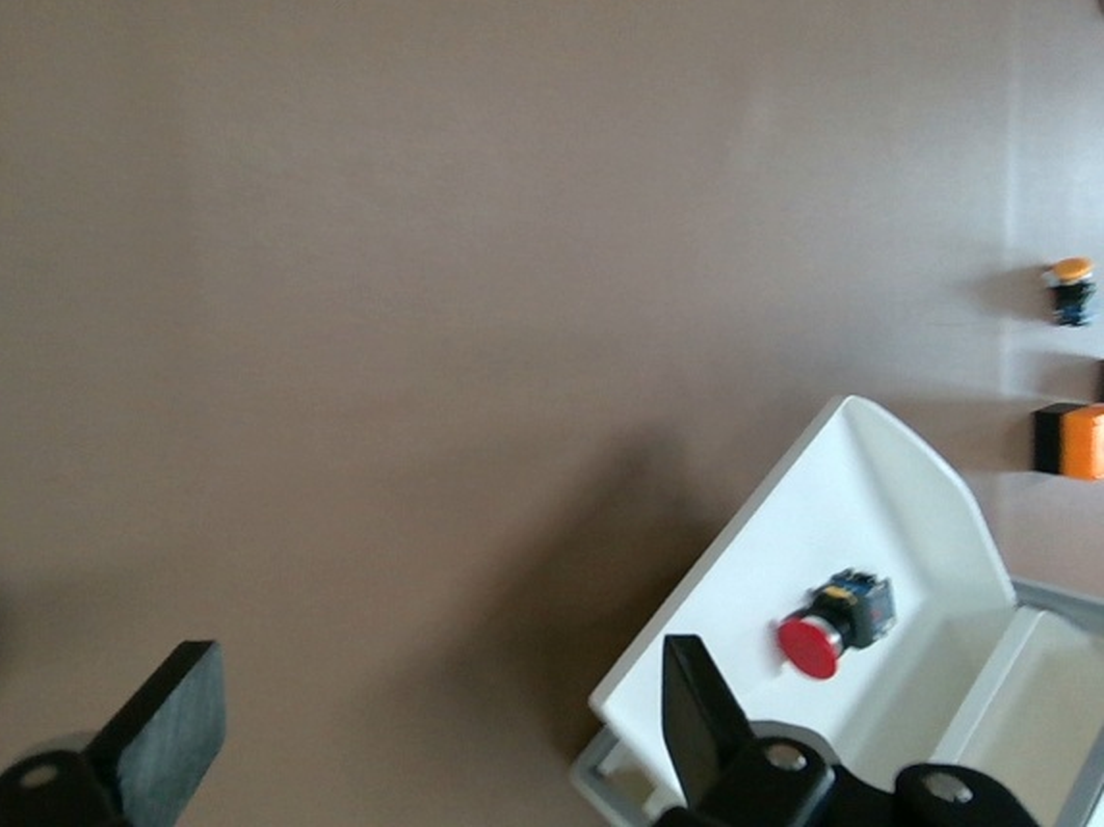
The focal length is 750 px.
[INFO] the round red cap observed depth (mm): 441
[INFO] breadth of the round red cap (mm): 33
